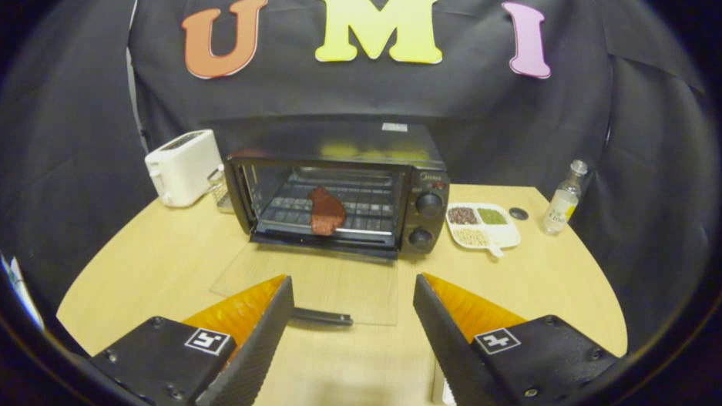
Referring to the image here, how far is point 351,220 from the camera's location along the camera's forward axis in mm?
450

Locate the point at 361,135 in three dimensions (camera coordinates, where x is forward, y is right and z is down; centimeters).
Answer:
(43.6, 0.2, -14.1)

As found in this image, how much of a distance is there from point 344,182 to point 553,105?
0.758m

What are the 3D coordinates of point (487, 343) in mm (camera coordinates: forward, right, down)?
(68, 47, 61)

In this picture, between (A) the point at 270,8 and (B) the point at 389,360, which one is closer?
(B) the point at 389,360

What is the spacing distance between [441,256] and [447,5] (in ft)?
2.555

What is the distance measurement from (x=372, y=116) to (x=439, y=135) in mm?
212

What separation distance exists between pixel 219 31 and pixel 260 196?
0.649 m

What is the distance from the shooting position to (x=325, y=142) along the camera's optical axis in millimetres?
395

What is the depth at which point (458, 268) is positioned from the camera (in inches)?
15.99

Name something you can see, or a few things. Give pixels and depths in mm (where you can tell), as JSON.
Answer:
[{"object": "black toaster oven", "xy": [349, 190], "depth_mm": 550}, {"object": "small clear bottle", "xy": [563, 201]}, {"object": "wooden table", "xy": [549, 286], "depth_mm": 331}, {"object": "small dark cap", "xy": [518, 213], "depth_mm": 523}, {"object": "white toaster", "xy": [183, 167], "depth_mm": 489}]

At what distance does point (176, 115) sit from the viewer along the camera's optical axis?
2.057 feet

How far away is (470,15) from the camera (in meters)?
0.463

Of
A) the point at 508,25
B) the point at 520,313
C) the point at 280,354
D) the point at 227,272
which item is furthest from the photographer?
the point at 508,25

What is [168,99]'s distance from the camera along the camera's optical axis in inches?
23.19

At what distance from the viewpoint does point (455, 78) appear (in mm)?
590

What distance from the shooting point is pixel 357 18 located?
510mm

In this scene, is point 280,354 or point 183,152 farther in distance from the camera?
point 183,152
